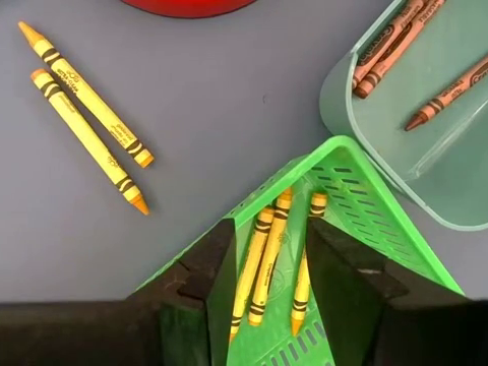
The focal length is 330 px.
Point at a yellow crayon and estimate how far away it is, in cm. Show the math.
Pixel: (52, 57)
Endpoints: (20, 22), (149, 163)
Apparent size = √((149 - 20)² + (163 - 22)²) = 191 px
Actual size ≈ 9.2 cm
Distance from the camera = focal length × actual size / apparent size = 330 × 9.2 / 191 = 15.9 cm
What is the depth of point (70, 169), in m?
0.179
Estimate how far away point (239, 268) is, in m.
0.199
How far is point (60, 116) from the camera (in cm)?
17.4
